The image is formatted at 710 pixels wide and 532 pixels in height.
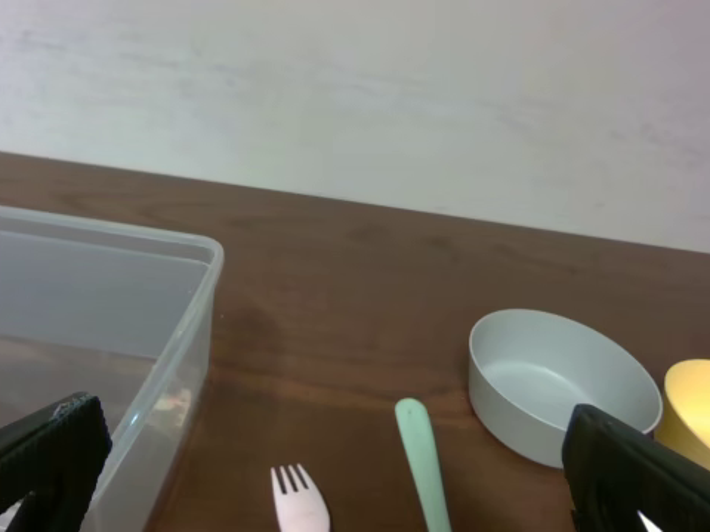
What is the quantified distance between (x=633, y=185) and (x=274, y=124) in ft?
1.438

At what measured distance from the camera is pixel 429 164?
0.587 meters

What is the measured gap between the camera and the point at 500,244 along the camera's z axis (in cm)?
57.0

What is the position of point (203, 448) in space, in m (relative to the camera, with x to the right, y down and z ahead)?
(-0.090, 0.108, 0.279)

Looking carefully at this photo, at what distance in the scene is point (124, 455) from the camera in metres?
0.171

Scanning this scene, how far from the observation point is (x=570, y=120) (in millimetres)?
558

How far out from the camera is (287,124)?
0.566 metres

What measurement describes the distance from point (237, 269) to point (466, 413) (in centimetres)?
23.7

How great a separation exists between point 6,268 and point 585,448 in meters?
0.344

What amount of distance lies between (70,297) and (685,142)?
64.6 centimetres

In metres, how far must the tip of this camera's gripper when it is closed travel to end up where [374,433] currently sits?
0.226

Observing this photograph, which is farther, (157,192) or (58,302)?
(157,192)

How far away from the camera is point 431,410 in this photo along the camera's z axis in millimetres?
333

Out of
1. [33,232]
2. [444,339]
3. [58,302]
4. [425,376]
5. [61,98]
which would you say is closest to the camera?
[33,232]

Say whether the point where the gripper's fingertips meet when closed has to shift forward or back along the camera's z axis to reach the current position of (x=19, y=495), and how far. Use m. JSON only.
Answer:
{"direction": "back", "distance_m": 0.025}

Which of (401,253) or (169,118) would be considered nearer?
(401,253)

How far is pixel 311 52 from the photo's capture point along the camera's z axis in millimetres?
526

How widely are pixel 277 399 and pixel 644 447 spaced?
0.269 meters

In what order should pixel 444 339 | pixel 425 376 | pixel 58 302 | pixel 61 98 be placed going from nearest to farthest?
1. pixel 58 302
2. pixel 425 376
3. pixel 444 339
4. pixel 61 98

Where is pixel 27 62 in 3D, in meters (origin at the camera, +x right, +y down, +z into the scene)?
(-0.385, -0.239, 0.537)

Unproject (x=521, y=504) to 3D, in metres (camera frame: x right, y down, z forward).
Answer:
(0.095, 0.137, 0.280)

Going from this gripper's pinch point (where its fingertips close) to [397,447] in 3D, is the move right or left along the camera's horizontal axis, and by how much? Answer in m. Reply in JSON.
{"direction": "right", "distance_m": 0.032}

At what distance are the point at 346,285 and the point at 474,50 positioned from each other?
29.5cm

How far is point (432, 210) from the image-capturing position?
618mm

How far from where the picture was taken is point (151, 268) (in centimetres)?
29.5

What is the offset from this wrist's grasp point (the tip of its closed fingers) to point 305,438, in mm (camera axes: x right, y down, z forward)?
(-25, 72, 202)

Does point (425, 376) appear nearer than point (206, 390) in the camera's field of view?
No
